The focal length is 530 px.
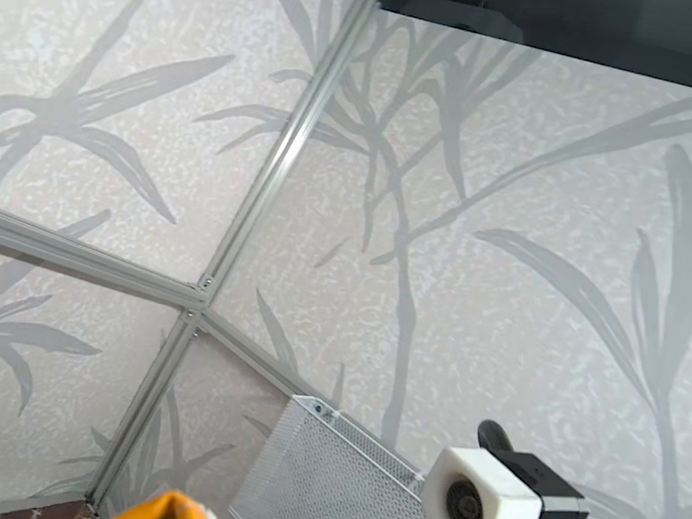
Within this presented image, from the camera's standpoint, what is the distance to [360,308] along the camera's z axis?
0.853 metres

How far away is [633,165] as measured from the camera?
79.4cm

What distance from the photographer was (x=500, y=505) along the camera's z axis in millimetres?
205

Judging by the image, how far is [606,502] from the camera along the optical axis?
719mm

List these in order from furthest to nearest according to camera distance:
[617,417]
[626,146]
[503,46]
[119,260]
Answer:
[503,46] → [626,146] → [617,417] → [119,260]

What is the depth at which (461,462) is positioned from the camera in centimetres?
22.0

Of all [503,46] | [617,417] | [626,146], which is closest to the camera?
[617,417]

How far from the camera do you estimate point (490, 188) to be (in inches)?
33.02

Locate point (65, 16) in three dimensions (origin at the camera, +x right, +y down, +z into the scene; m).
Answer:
(-0.293, -0.242, 0.508)

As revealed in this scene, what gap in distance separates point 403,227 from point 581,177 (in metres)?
0.229

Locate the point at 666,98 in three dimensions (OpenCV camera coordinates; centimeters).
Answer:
(37.9, -18.8, 80.0)

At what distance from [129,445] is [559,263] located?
2.382 feet

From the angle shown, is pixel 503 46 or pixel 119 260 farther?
pixel 503 46

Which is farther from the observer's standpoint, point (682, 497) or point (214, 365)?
point (214, 365)

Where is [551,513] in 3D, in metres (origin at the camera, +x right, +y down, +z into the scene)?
(0.070, 0.085, 0.217)

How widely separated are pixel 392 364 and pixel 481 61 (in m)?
0.446

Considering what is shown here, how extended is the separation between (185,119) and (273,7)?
20.4cm

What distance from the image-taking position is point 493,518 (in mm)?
206

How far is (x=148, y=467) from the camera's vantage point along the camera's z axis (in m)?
0.886

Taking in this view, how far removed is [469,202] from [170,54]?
0.466m

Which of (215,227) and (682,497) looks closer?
(682,497)

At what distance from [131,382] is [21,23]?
1.923ft

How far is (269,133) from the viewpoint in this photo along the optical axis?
2.950 feet
